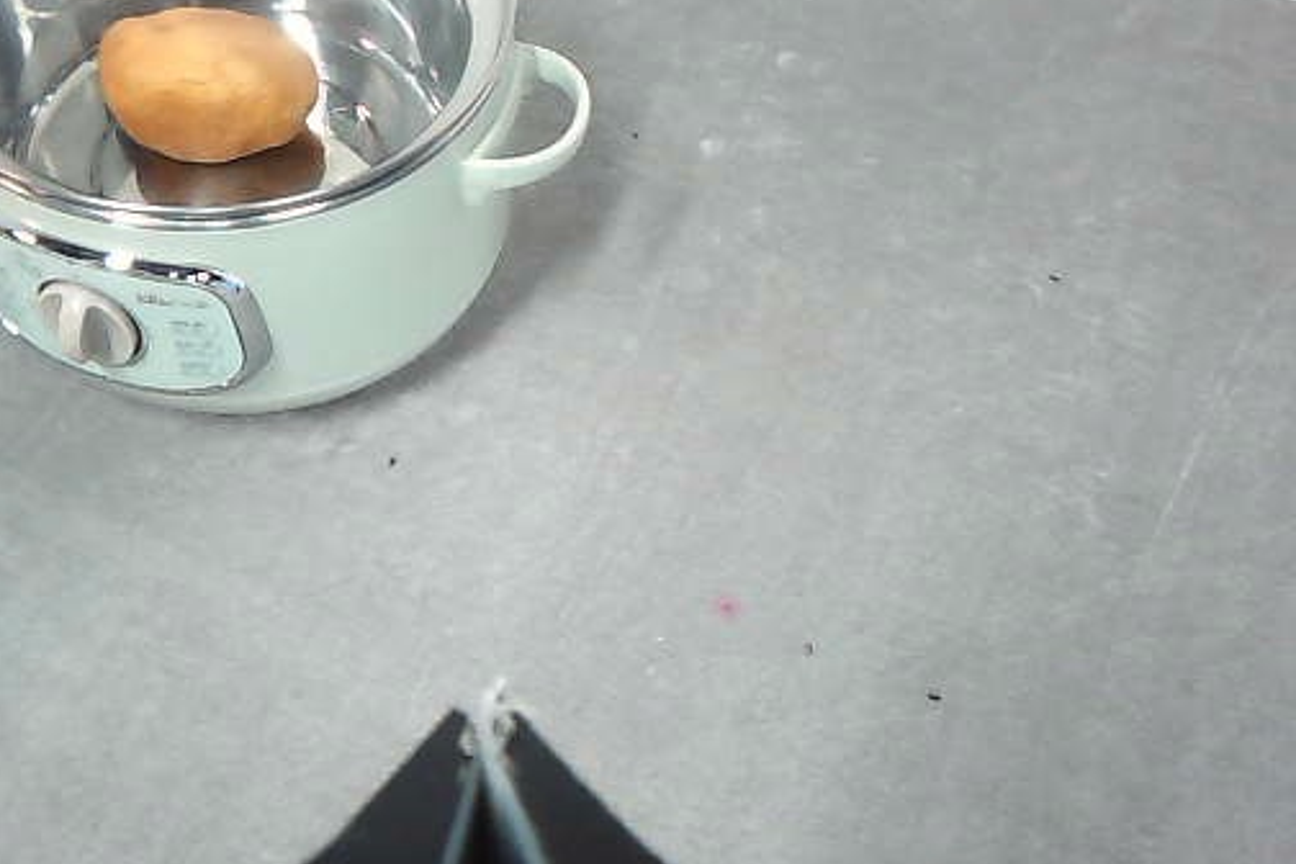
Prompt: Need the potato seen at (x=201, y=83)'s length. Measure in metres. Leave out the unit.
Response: 0.090

